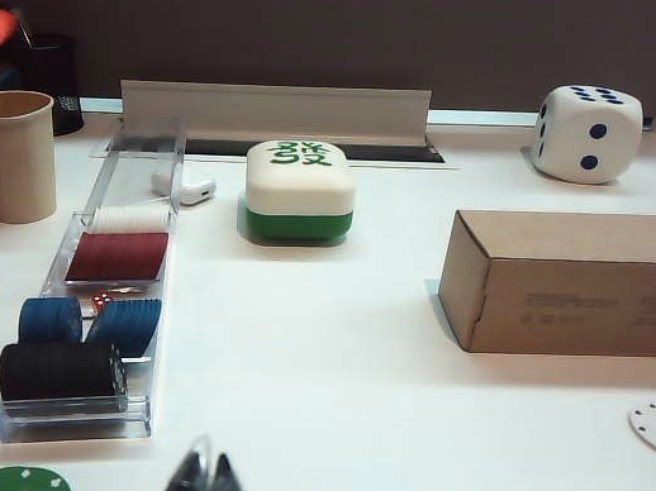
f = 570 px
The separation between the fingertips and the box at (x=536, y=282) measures 28.5 cm.
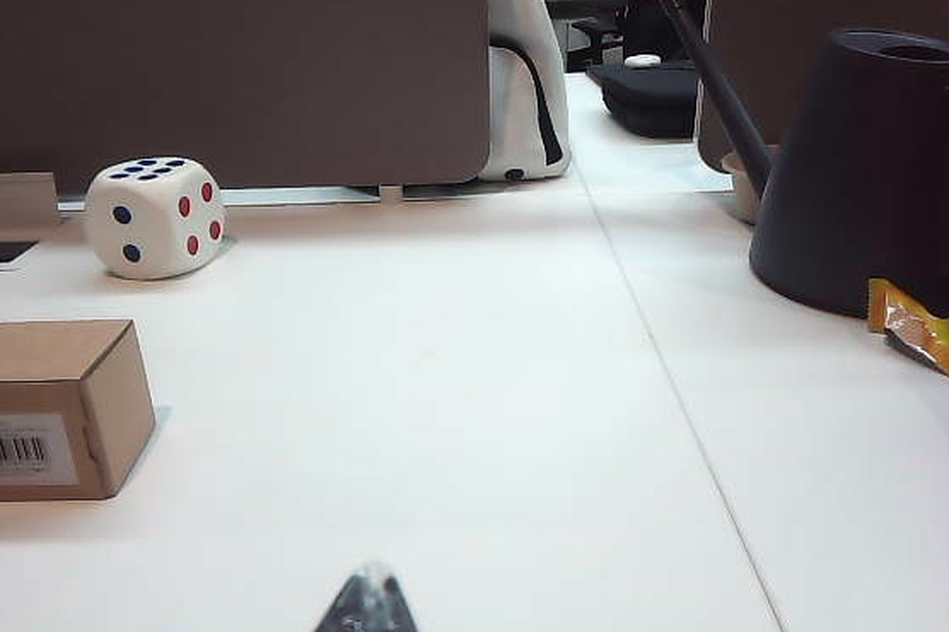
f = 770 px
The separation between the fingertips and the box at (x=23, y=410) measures 32.6 cm.
